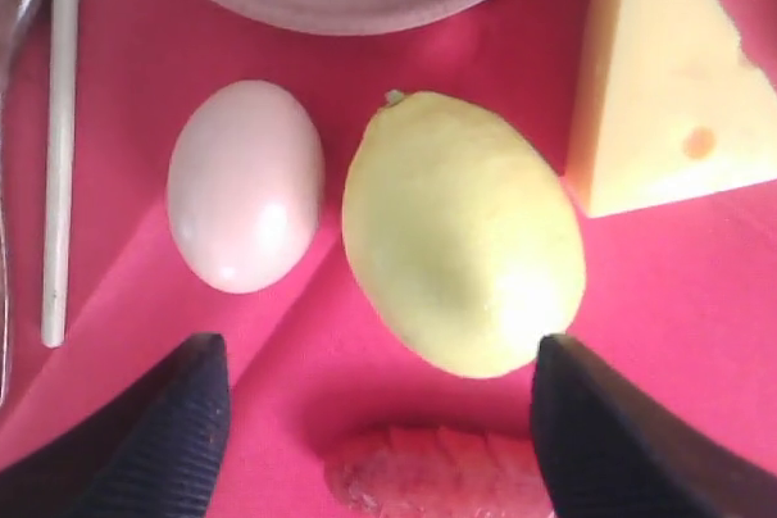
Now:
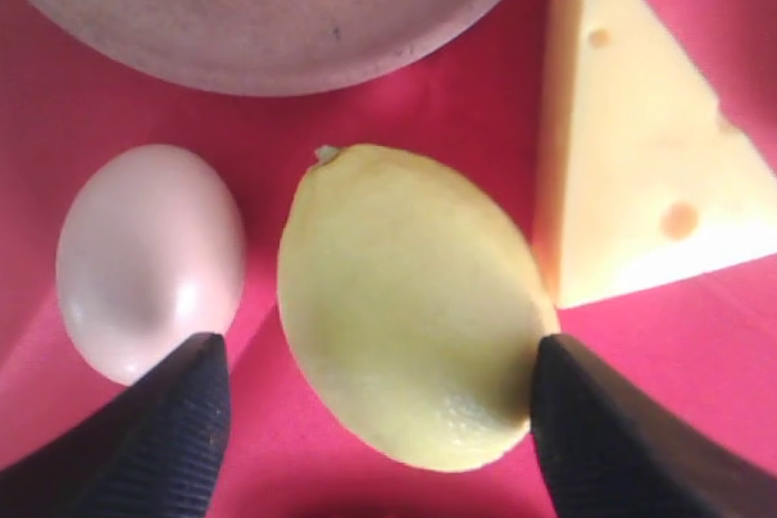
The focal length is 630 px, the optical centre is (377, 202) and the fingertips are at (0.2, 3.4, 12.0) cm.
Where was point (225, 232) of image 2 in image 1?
[309, 159]
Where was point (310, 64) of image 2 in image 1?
[387, 6]
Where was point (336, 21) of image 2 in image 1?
out of view
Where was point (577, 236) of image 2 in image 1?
[609, 154]
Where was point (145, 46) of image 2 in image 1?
out of view
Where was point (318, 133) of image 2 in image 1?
[390, 76]
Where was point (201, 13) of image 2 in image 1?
out of view
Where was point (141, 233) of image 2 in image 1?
[241, 159]
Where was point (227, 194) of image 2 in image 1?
[311, 128]
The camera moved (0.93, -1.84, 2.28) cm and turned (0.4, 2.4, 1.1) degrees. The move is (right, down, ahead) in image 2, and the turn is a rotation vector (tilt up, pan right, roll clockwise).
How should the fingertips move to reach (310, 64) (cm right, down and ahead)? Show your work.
Match in image 1: (387, 6)
Lens distortion: small
Without the rotation = (387, 6) rotated by (-0.4, -2.4, -1.1) degrees = (357, 11)
Shift in y = 11 - 64 = -53 px
Pixels from centre = 11 - 202 = -191 px
Depth = (focal length × move down - pixels from centre × move ahead) / shift = (630 × (-1.84) - (-191) × 2.28) / (-53) = (-1159.2 - (-435.48)) / (-53) = -723.72 / (-53) = 13.7 cm
Right of the camera = (x - centre x) × depth / focal length = (310 - 377) × 13.7 / 630 = -1.5 cm
Down from the camera = (y - centre y) × depth / focal length = (64 - 202) × 13.7 / 630 = -3.0 cm
Offset = (right, down, depth) - fingertips = (-1.5, -3.0, 13.7) - (0.2, 3.4, 12.0) = (-1.7, -6.4, 1.7) cm
Would closing now pinch that exact spot? no
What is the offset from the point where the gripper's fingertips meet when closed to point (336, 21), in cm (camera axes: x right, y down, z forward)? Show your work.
Match in image 1: out of view, so can't triangulate
Estimated depth ≈ 14.2 cm
Right of the camera = (x - centre x) × depth / focal length = (336 - 377) × 14.2 / 630 = -0.9 cm
Down from the camera = (y - centre y) × depth / focal length = (21 - 202) × 14.2 / 630 = -4.1 cm
Offset = (right, down, depth) - fingertips = (-0.9, -4.1, 14.2) - (0.2, 3.4, 12.0) = (-1.1, -7.5, 2.2) cm
Would closing now pinch that exact spot? no
